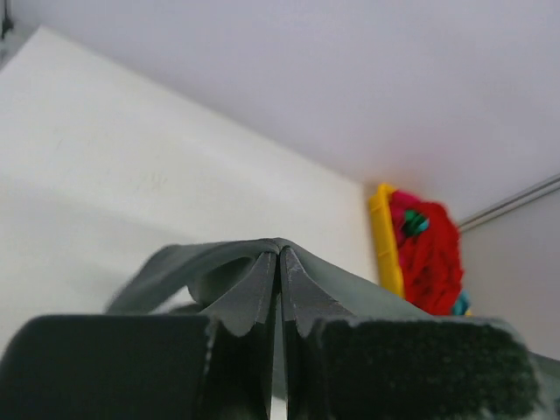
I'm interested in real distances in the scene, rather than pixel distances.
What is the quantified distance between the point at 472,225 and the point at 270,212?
0.674m

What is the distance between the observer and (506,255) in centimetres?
91.8

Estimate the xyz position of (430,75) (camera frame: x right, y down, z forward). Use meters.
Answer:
(0.284, -0.269, 0.655)

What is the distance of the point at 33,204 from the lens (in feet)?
1.557

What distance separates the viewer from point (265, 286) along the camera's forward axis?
9.8cm

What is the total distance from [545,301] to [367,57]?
70.3 cm

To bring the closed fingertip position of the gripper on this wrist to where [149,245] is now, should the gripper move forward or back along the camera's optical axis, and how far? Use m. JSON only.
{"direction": "forward", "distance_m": 0.386}

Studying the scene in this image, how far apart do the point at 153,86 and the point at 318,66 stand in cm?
33.3

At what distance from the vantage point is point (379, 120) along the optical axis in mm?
749

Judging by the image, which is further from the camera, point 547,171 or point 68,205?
point 547,171

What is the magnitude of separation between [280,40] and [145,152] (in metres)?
0.314

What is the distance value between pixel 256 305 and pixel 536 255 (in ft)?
3.319

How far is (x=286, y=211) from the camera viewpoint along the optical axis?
734 millimetres

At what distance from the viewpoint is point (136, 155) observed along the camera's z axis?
1.964 feet

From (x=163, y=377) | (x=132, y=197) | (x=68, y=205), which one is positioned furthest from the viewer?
(x=132, y=197)

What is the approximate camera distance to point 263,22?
589 millimetres

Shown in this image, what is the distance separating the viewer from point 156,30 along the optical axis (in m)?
0.609

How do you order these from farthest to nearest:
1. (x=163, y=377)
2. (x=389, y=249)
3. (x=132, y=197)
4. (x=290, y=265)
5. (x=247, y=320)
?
1. (x=389, y=249)
2. (x=132, y=197)
3. (x=290, y=265)
4. (x=247, y=320)
5. (x=163, y=377)

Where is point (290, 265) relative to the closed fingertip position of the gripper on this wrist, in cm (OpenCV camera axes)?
(0.5, 0.0, -3.1)

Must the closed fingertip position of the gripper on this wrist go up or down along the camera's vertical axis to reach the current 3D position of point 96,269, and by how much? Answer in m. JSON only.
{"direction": "down", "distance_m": 0.058}

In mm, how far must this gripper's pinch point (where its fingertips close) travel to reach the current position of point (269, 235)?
529

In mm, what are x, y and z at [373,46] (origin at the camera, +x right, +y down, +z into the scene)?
(164, -304, 615)

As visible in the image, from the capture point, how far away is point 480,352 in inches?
1.23

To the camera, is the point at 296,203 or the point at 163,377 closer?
the point at 163,377

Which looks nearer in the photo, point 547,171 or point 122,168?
point 122,168

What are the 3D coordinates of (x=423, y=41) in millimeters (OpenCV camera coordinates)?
(249, -307, 601)

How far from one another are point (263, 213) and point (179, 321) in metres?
0.664
